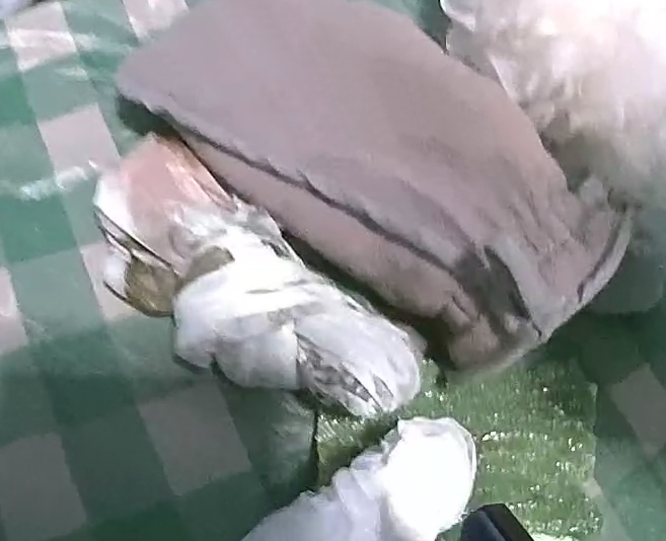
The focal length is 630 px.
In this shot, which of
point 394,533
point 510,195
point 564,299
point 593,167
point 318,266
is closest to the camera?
point 394,533

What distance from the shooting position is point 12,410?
0.621 feet

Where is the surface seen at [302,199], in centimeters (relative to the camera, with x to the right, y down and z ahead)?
(-1.1, -2.6, 22.6)

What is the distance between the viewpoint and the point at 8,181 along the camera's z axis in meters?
0.233

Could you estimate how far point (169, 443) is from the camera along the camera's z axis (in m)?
0.203

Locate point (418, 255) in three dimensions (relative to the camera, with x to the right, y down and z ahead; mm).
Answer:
(29, -5, 212)

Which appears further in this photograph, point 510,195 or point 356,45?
point 356,45

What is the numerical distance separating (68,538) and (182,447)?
0.051 metres

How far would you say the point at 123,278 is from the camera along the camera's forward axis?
0.226 m

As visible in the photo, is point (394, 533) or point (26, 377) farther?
point (26, 377)

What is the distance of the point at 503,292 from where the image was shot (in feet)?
0.650

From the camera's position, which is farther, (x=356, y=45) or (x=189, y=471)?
(x=356, y=45)

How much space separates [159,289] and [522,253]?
12.4 centimetres

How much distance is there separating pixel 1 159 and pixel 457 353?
201 millimetres

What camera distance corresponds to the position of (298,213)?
0.741 feet

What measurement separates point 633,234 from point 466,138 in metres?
0.084

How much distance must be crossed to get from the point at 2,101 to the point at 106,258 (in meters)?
0.098

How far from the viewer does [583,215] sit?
0.211 metres

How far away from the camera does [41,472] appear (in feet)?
0.601

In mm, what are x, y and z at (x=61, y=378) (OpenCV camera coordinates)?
(-95, 38, 202)

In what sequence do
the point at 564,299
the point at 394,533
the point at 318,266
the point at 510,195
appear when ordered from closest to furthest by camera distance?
1. the point at 394,533
2. the point at 564,299
3. the point at 510,195
4. the point at 318,266

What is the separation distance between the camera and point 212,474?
0.202m

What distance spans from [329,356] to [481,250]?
0.060m
